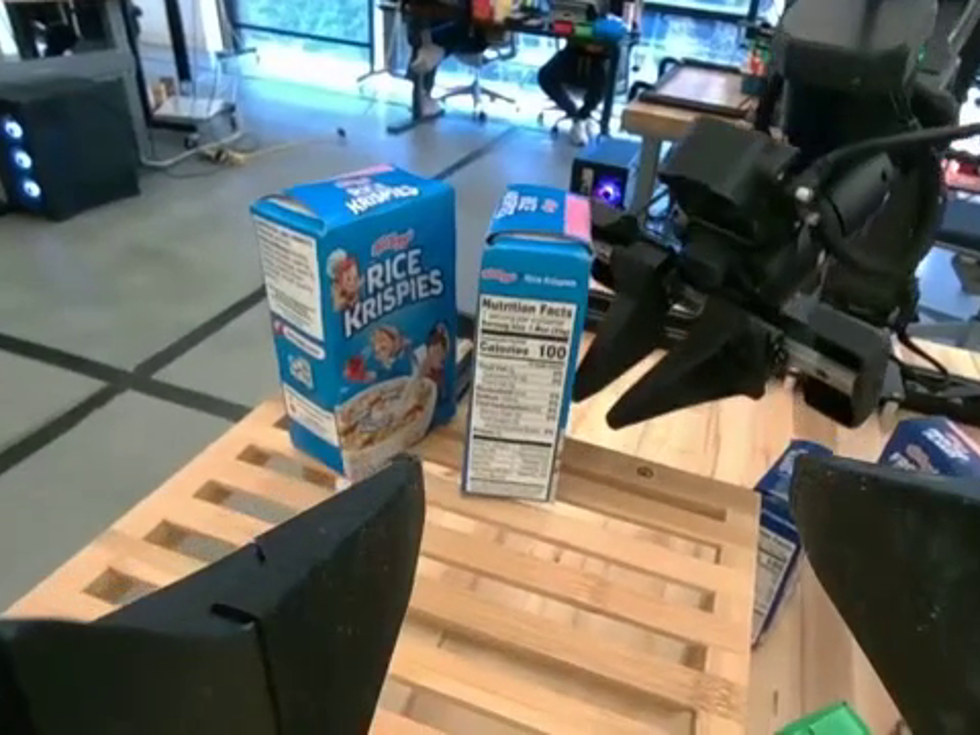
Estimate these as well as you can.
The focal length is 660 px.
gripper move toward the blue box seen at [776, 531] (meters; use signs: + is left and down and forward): -0.131, +0.173, +0.251
